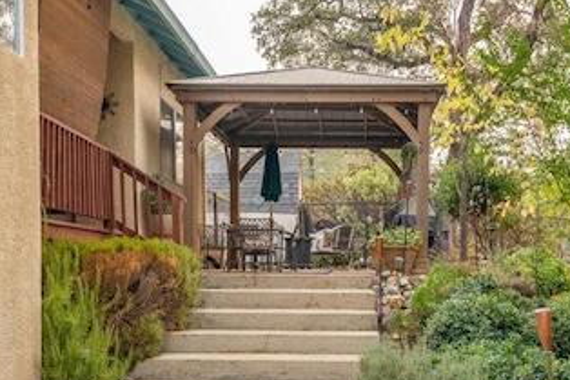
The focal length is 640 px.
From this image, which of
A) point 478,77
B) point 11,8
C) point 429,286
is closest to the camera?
point 11,8

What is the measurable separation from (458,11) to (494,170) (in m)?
7.01

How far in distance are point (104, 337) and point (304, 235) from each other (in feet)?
22.8

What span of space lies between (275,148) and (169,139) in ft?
6.83

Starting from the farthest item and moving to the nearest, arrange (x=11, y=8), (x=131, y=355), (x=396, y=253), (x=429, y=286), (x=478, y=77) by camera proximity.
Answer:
1. (x=478, y=77)
2. (x=396, y=253)
3. (x=429, y=286)
4. (x=131, y=355)
5. (x=11, y=8)

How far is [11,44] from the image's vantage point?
421cm

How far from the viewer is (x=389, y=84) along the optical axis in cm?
844

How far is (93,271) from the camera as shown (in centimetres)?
503

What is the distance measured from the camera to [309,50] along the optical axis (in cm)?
1568

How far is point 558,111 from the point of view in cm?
426

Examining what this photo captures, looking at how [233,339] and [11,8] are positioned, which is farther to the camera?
[233,339]

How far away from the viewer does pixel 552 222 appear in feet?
27.5

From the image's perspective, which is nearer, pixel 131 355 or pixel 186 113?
pixel 131 355

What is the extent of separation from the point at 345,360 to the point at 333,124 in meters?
6.62

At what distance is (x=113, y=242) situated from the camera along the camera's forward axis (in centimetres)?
546

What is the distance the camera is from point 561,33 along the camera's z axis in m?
4.33

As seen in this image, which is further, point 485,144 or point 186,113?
point 186,113

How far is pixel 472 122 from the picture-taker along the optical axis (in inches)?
333

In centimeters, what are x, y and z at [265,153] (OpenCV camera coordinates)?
(-31, -65, 1237)

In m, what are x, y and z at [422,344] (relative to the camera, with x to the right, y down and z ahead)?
(1.01, 1.14, 4.57)

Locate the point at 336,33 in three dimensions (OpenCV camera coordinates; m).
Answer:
(1.27, -3.59, 15.47)

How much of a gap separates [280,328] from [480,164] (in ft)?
13.7

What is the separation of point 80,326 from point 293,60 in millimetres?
12166
